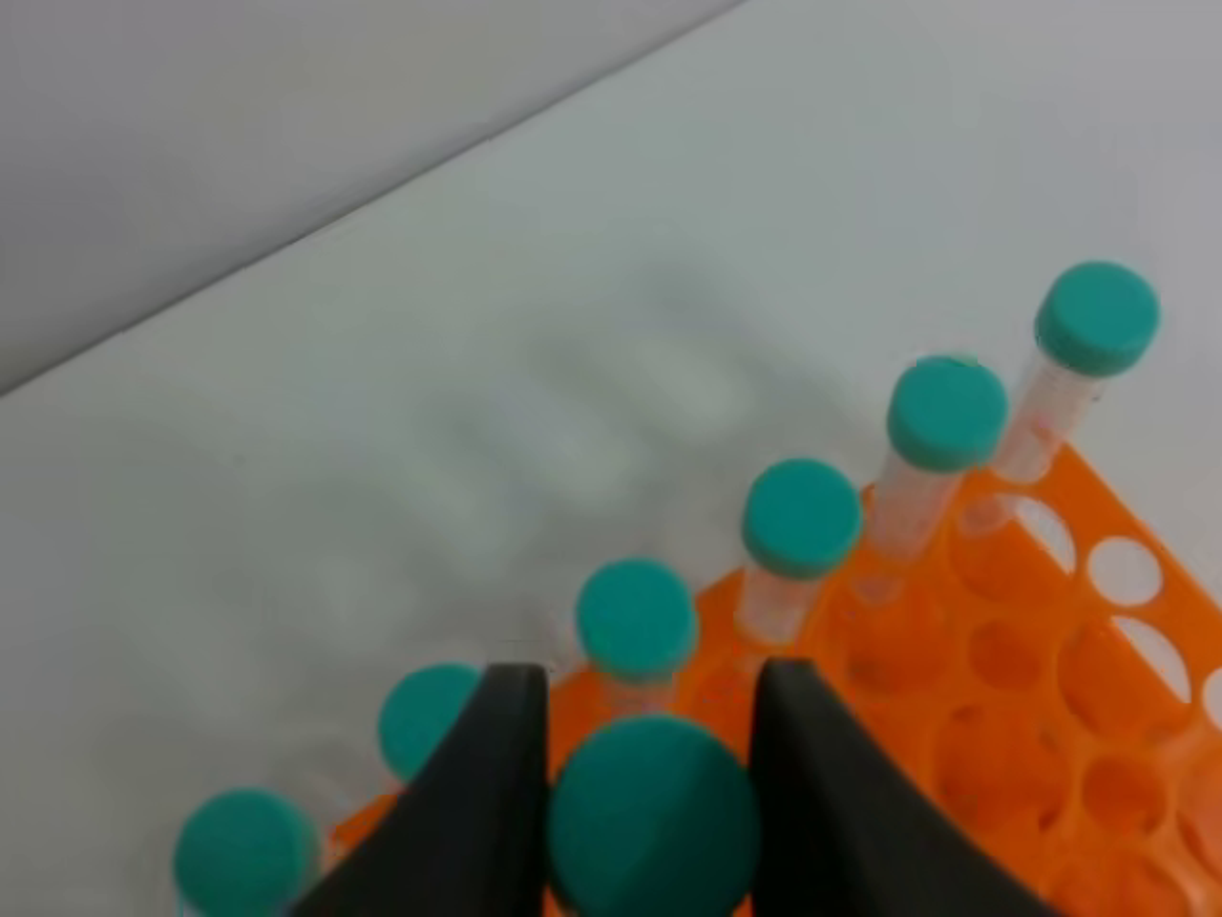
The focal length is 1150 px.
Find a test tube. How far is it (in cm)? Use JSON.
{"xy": [804, 507], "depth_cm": 21.6}
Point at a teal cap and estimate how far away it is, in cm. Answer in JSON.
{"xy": [652, 812], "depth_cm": 10.3}
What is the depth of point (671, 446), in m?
0.36
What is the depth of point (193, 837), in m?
0.19
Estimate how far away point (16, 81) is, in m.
0.30
